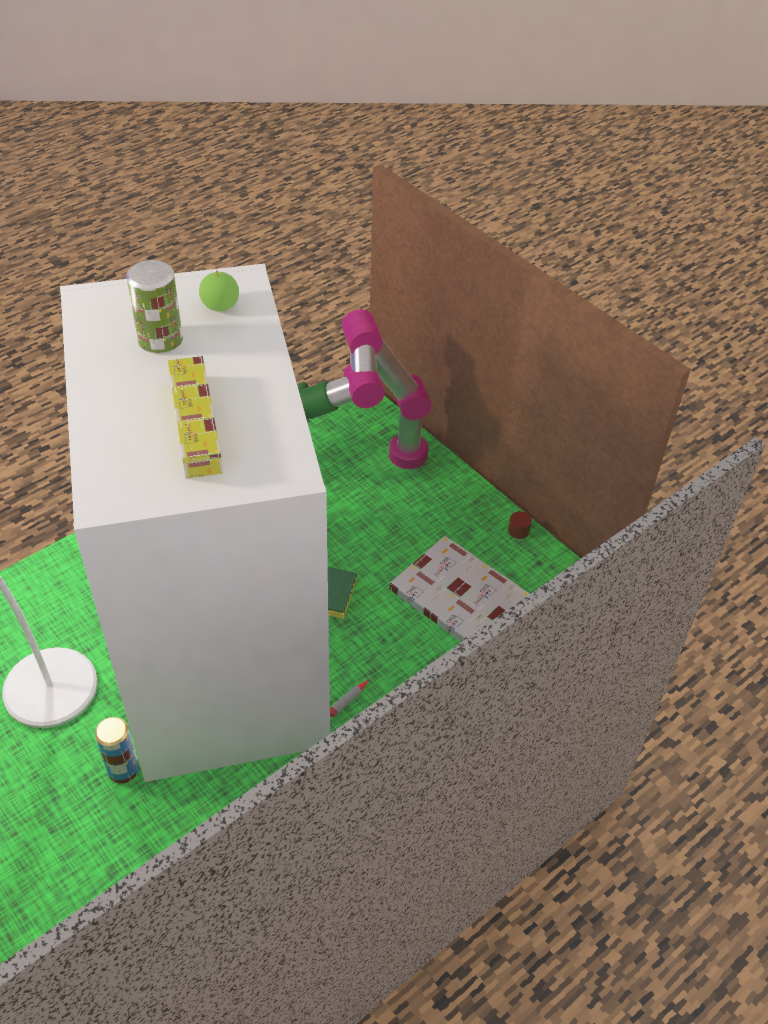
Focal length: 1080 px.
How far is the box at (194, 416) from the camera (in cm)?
140.1
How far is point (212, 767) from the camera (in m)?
1.843
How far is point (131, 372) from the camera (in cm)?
154.4
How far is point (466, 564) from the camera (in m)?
2.140
